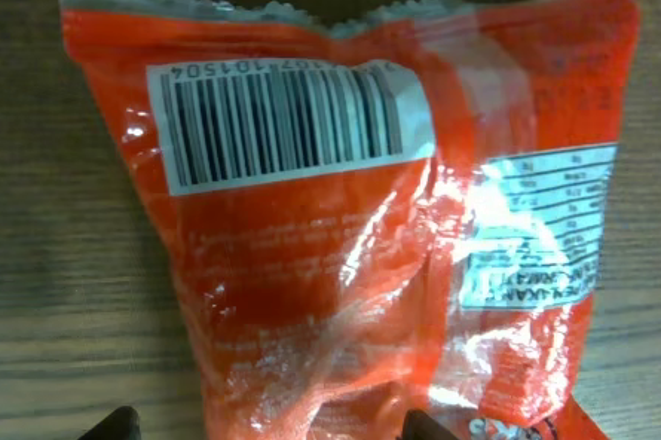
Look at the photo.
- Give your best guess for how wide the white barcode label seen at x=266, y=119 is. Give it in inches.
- 0.7 in
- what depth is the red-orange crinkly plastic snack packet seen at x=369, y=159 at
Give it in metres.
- 0.078 m
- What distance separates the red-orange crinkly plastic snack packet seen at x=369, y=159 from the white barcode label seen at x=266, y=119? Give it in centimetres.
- 1.8 cm
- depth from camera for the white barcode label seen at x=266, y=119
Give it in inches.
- 2.9 in
